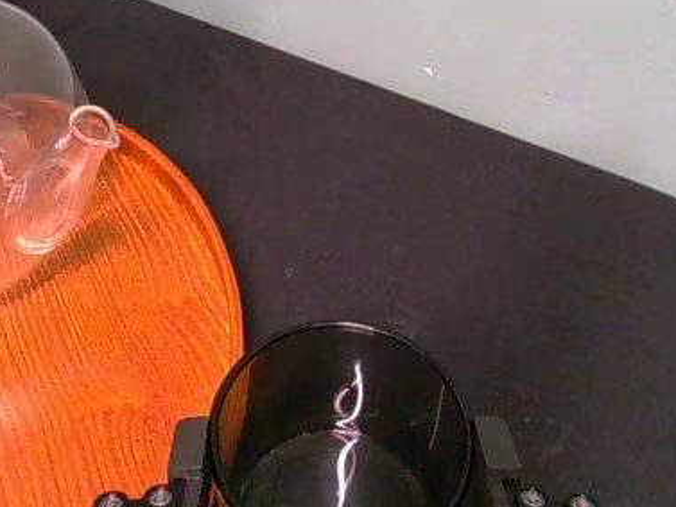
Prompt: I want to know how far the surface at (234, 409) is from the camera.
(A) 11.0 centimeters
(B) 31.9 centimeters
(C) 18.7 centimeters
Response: C

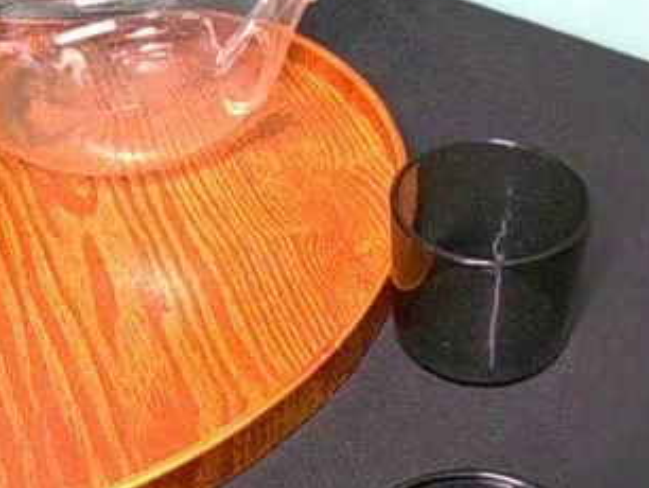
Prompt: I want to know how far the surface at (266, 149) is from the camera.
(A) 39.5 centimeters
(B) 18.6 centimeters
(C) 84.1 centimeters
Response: A

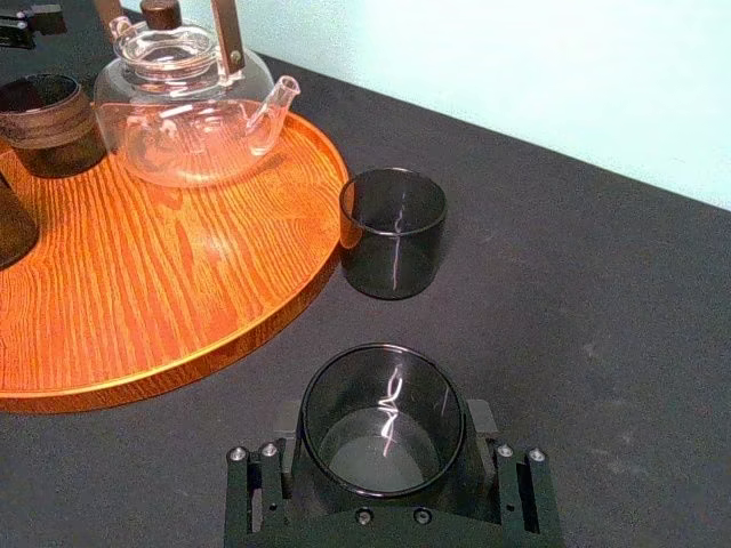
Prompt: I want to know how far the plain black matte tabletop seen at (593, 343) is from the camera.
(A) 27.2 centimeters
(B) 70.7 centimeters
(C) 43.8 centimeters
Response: A

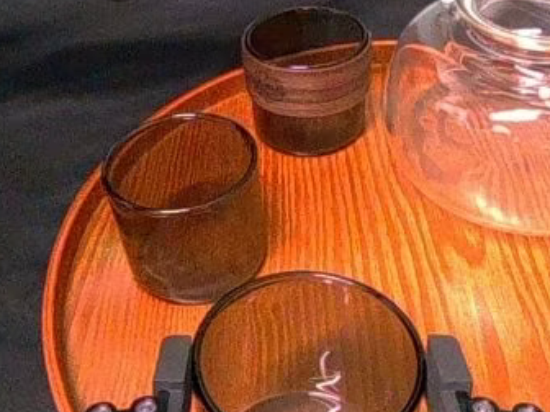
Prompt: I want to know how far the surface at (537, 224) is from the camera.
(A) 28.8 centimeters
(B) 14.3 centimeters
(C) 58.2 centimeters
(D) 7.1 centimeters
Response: A

